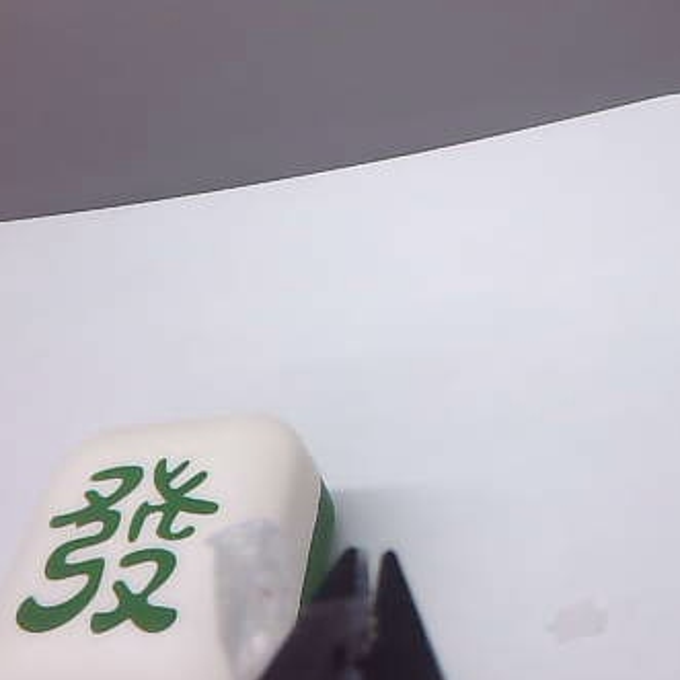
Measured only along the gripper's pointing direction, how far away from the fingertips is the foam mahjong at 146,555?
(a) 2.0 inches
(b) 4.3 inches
(b)
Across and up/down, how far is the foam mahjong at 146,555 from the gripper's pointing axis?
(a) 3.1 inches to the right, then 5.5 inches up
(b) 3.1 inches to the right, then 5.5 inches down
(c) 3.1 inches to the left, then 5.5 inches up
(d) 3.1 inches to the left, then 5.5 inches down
(d)
